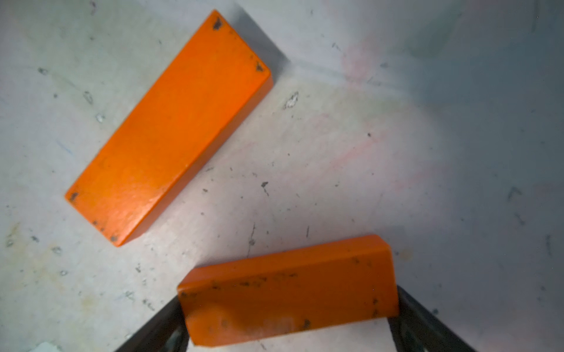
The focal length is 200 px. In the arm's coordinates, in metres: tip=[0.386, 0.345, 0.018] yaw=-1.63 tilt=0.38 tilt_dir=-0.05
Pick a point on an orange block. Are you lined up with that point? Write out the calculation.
Orange block: pixel (245, 286)
Where the gripper would land: (285, 294)
Gap right in the picture ~ -0.016 m
Gap up in the picture ~ 0.013 m
Picture right, in the arm's axes = (cos(yaw), sin(yaw)) = (cos(-1.63), sin(-1.63)) = (-0.059, -0.998)
Picture up, in the arm's axes = (-sin(yaw), cos(yaw)) = (0.998, -0.059)
Move = gap right * picture right + gap up * picture up = -0.016 * (-0.059, -0.998) + 0.013 * (0.998, -0.059) = (0.014, 0.015) m
New position = tip + move = (0.386, 0.345) + (0.014, 0.015) = (0.400, 0.360) m
Length of the move = sqrt(0.014**2 + 0.015**2) = 0.021 m
Lined up (within 0.02 m)? 0.021 >= 0.02, so no
